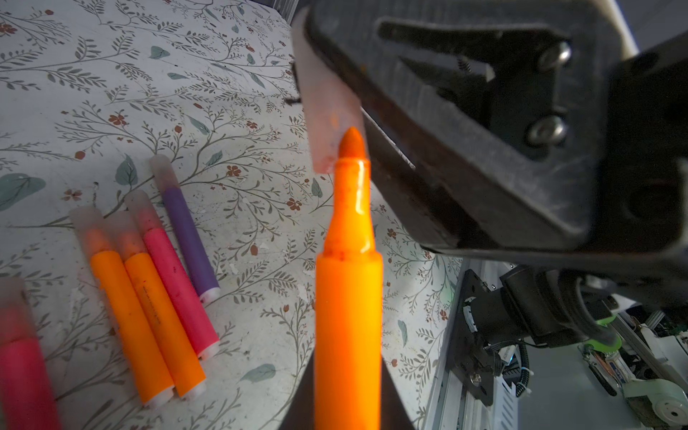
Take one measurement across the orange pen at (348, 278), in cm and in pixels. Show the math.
Physical span ≈ 1.4 cm
Opposite edges: (316, 278), (382, 279)
Span in the image = √((382 - 316)² + (279 - 278)²) = 66 px
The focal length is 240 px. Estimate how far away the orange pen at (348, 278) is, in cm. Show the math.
Distance from the camera = focal length · physical span / span in the image = 240 · 1.4 / 66 = 5.1 cm
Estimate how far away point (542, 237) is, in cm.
6.0
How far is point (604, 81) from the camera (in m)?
0.06
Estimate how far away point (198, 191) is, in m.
0.23
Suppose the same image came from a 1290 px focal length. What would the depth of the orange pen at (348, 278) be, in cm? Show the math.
Distance from the camera = focal length · physical span / span in the image = 1290 · 1.4 / 66 = 27.4 cm
